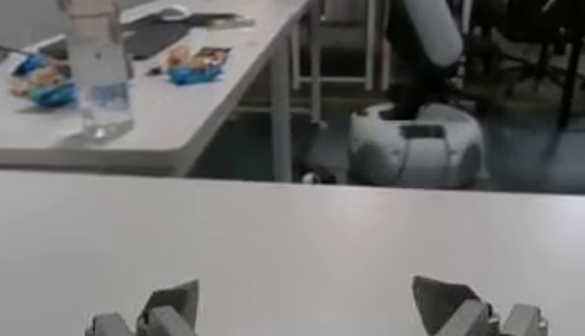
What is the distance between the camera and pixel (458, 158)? It's about 219.8 cm away.
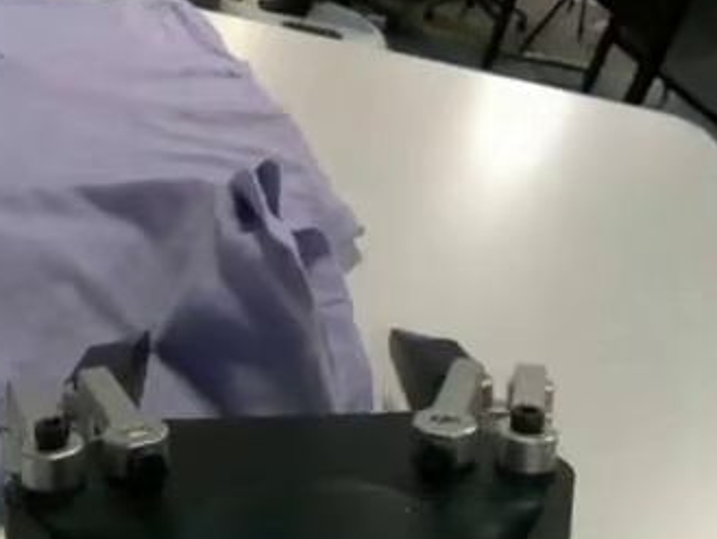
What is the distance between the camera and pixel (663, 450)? It's about 24.4 cm away.
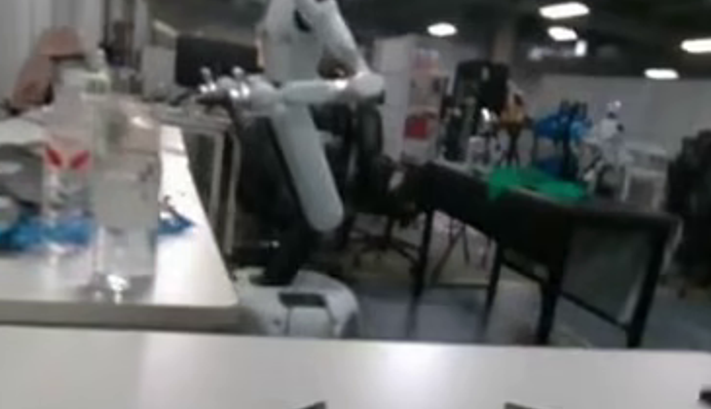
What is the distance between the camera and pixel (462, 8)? It's about 682.6 cm away.
